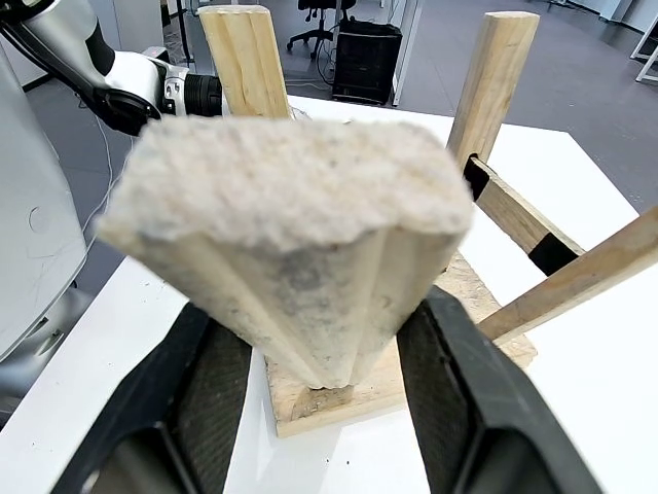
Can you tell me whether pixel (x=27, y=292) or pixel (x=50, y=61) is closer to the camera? pixel (x=27, y=292)
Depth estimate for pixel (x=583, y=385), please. approximately 270 mm
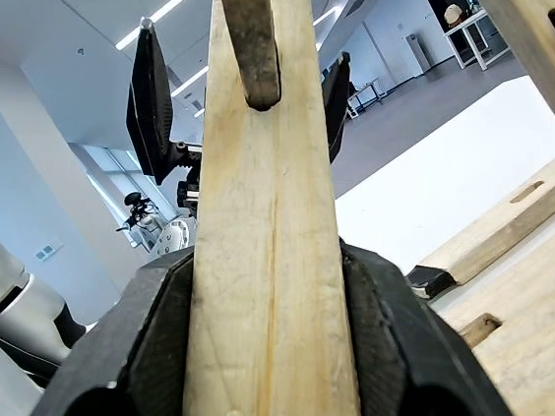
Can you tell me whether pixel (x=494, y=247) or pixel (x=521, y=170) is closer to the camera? pixel (x=494, y=247)
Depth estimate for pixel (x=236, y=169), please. approximately 94 mm
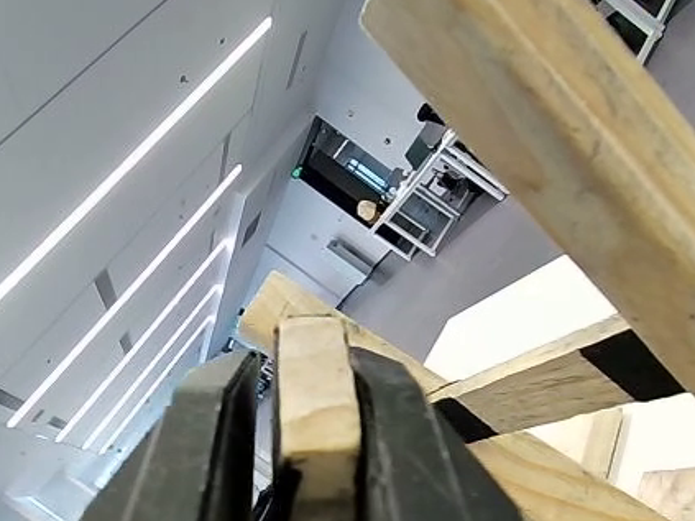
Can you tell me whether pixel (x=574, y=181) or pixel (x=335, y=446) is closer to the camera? pixel (x=335, y=446)
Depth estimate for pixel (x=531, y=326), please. approximately 538 mm
